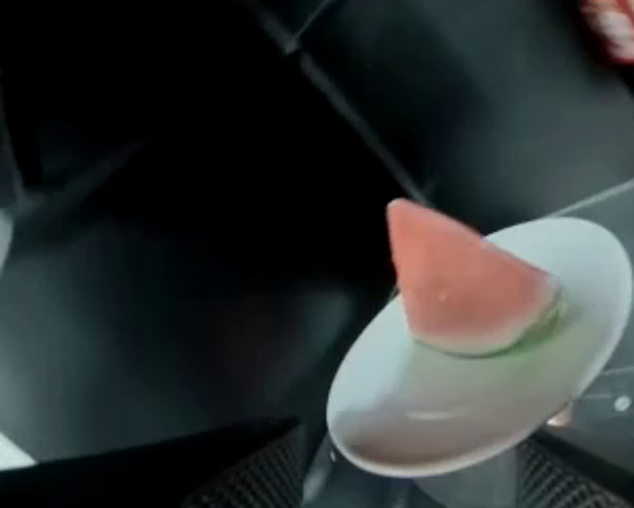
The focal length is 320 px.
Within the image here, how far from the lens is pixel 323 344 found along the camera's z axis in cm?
19.7

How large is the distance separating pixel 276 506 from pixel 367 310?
0.511ft

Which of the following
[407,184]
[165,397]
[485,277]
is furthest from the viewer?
[407,184]

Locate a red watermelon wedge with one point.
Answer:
(468, 281)

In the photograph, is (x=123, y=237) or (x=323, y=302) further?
(x=323, y=302)

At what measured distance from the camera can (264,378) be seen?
0.172 metres

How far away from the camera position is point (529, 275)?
86mm

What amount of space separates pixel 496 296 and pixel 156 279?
0.505 feet

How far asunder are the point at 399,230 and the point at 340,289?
104 mm

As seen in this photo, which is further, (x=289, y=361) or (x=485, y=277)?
(x=289, y=361)

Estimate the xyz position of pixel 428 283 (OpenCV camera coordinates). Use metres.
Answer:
(0.040, 0.011, 0.109)

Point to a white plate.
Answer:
[477,369]

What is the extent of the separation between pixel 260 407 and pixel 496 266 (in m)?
0.141

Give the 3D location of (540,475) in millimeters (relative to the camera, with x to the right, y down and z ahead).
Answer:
(53, 57, 56)

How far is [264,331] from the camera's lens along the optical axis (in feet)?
0.591

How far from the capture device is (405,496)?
18.2 cm

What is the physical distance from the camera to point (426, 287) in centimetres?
10.8

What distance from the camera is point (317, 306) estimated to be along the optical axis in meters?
0.201

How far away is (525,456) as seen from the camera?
2.60 inches
